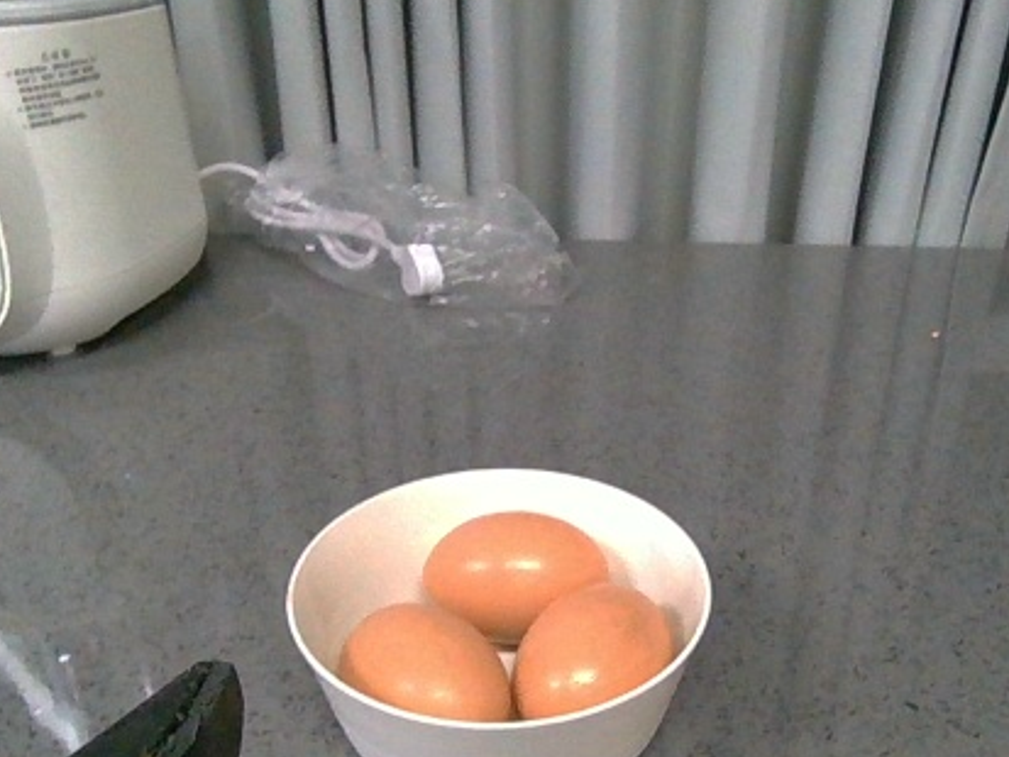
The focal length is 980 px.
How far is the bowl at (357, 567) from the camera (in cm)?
28.2
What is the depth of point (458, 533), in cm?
30.7
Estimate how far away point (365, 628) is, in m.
0.265
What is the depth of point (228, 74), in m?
0.670
